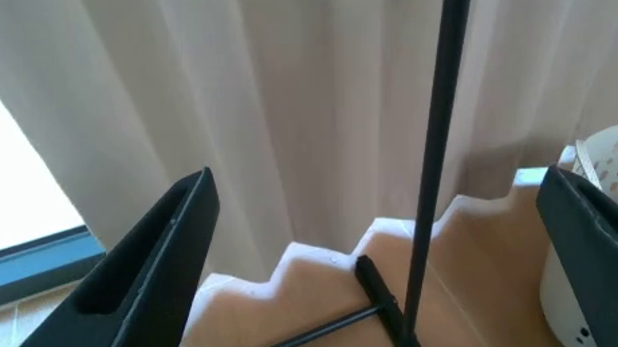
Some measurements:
Question: Depth estimate for pixel (117,188), please. Round it.
Answer: 66 centimetres.

Question: What's the camera's distance to pixel (460,137)? Round it.
Answer: The depth is 87 centimetres.

Question: depth of pixel (311,302)
Round it.
Answer: Close to 87 centimetres.

Question: Tell me the distance from the viewpoint to pixel (343,64). Round it.
Answer: That's 68 centimetres.

Question: Need depth of pixel (65,249) from the camera. Round it.
Answer: I'd say 94 centimetres.

